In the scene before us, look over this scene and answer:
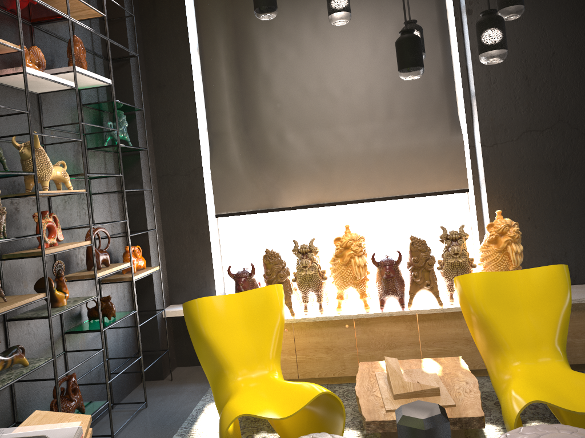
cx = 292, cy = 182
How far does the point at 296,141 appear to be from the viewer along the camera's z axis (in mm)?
4364

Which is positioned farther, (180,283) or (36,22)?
(180,283)

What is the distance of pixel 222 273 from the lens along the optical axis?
4731 mm

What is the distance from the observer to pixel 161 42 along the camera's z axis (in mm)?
4543

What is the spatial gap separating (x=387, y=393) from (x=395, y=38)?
282cm

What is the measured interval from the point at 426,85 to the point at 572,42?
111 cm

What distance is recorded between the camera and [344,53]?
4317 mm

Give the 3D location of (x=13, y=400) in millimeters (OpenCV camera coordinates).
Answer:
(-1526, 1192, 2762)

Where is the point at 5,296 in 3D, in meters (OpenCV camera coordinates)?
(-1.57, 0.62, 2.76)

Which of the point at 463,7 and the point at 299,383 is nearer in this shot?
the point at 299,383

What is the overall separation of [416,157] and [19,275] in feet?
9.89

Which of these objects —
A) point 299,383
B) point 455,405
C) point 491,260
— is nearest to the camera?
point 455,405

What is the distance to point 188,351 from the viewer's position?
4.52 m

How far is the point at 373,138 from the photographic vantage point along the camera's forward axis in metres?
4.28

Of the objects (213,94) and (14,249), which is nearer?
(14,249)

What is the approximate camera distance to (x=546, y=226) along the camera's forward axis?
3883mm

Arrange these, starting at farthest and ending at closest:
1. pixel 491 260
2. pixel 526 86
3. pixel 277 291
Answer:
pixel 526 86 > pixel 491 260 > pixel 277 291

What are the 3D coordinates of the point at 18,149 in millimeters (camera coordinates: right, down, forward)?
(-1568, -191, 2892)

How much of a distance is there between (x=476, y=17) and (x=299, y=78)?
4.89ft

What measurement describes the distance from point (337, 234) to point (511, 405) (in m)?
2.41

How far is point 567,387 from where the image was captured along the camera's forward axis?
2.50m

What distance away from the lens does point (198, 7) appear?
450 centimetres

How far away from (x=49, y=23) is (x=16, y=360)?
2.08 metres
